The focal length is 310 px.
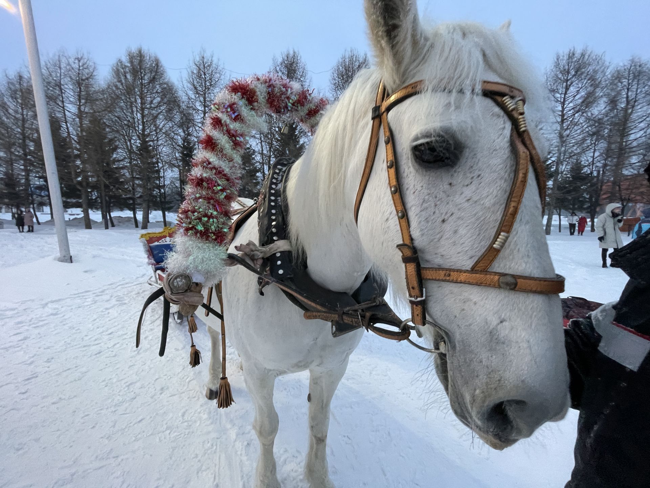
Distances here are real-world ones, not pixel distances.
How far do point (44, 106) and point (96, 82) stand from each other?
15095 mm

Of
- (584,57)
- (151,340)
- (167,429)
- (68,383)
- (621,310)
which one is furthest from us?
(584,57)

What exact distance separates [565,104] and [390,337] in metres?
21.3

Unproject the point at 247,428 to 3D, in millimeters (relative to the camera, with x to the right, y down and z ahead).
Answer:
(-694, 1658, 2754)

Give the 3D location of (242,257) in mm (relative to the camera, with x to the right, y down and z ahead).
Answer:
(-430, 72, 1602)

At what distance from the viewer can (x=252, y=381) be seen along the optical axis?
6.47 ft

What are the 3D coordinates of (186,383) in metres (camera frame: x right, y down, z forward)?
(-1.55, 1.56, 3.42)

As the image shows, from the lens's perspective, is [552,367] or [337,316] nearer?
[552,367]

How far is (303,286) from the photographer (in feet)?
4.95

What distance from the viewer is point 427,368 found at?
119cm

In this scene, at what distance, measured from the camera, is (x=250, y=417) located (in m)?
2.90

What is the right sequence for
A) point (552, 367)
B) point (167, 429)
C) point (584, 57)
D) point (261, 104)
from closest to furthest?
point (552, 367) < point (261, 104) < point (167, 429) < point (584, 57)

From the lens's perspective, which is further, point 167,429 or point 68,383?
point 68,383

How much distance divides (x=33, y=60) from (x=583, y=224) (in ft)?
84.2

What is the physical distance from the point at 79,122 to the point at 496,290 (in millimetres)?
24289

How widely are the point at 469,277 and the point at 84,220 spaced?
936 inches

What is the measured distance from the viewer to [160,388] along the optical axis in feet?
10.8

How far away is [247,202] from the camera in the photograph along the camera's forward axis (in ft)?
11.3

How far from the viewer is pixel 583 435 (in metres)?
1.08

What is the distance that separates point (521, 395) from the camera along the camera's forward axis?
74 centimetres

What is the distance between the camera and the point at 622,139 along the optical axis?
51.0 feet

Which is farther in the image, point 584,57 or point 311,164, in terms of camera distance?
point 584,57

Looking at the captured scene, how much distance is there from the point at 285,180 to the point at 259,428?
5.55 ft
